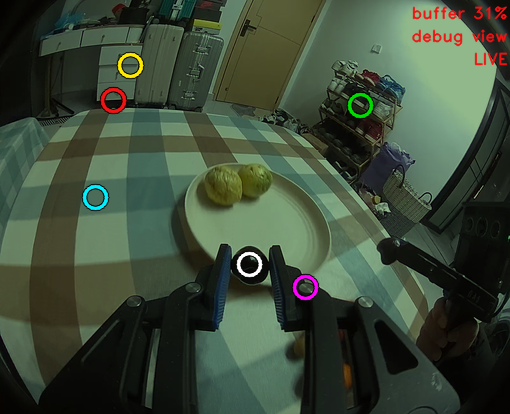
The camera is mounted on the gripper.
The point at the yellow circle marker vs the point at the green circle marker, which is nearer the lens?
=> point at the yellow circle marker
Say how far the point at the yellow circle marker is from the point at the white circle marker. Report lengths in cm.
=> 170.9
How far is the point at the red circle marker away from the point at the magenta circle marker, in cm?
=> 187.4
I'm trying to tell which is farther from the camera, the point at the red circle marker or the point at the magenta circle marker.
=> point at the red circle marker
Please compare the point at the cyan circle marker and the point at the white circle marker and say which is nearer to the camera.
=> point at the white circle marker
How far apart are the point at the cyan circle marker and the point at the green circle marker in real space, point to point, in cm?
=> 173.6
